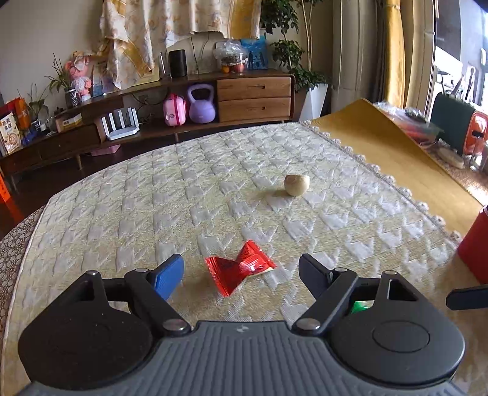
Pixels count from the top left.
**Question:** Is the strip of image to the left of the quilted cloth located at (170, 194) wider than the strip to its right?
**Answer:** no

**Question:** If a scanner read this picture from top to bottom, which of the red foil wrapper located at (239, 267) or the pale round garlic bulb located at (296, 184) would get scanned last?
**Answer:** the red foil wrapper

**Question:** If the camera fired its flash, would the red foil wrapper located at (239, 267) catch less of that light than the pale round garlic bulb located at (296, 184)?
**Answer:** no

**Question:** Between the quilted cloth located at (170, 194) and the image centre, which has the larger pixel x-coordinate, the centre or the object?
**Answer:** the centre

